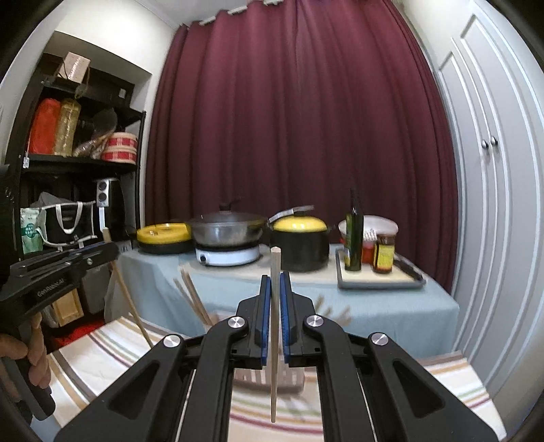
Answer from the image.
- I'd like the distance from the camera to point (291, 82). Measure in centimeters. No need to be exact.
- 92 cm
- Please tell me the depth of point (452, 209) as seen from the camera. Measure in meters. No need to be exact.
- 0.68 m
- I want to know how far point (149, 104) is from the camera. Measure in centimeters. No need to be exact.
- 103 cm
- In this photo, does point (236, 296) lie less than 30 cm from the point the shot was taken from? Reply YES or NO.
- NO
